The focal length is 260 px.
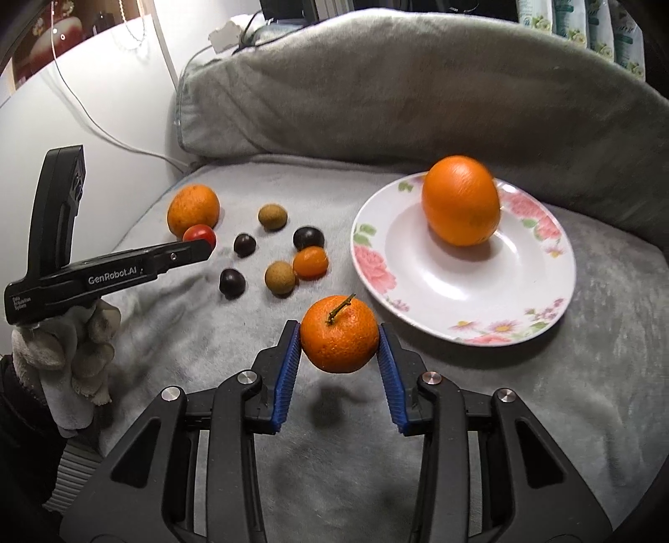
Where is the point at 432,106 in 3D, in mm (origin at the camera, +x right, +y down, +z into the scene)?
(97, -158, 210)

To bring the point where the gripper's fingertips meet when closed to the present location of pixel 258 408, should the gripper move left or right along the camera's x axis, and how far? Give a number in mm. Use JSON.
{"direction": "left", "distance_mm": 25}

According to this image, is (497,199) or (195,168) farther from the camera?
(195,168)

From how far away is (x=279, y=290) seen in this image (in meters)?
0.197

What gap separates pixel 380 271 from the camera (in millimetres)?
174

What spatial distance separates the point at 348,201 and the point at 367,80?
136 millimetres

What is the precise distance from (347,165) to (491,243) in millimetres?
211

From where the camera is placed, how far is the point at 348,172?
316 mm

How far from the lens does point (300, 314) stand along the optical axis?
0.188m

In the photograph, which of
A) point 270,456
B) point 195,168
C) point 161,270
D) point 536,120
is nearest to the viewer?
point 270,456

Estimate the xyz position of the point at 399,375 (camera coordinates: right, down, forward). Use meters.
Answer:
(0.022, 0.039, 0.083)

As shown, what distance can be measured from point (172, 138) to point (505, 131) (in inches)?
21.74

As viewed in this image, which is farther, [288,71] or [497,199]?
[288,71]

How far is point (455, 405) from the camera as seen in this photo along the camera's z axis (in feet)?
0.207

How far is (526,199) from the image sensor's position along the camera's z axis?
18.5 cm

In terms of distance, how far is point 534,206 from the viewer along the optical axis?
17.7 centimetres

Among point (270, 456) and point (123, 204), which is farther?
point (123, 204)

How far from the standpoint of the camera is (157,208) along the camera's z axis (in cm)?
38.2

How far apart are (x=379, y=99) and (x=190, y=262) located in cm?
23.9

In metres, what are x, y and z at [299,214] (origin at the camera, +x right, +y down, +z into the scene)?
(-0.039, -0.053, 0.272)

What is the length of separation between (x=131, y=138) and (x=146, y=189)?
10.8cm

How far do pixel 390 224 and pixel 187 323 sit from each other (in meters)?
0.198

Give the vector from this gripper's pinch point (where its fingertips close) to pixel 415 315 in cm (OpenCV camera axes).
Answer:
(4.4, -0.7, 1.0)

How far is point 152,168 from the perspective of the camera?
0.381 metres

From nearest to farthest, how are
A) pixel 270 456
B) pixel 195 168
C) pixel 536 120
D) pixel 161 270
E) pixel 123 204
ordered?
1. pixel 270 456
2. pixel 161 270
3. pixel 536 120
4. pixel 123 204
5. pixel 195 168

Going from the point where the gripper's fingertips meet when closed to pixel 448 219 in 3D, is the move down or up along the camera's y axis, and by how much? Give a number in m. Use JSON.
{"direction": "up", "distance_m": 0.069}

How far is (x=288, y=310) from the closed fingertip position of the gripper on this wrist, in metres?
0.074
